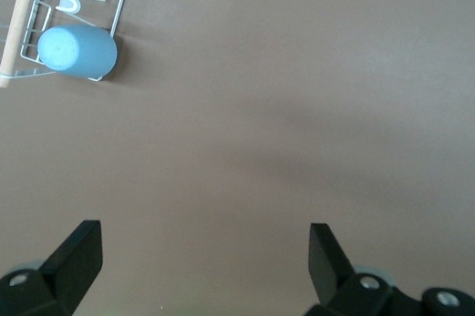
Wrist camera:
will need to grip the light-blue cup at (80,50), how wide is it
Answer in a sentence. The width of the light-blue cup at (80,50) is 2.6 in.
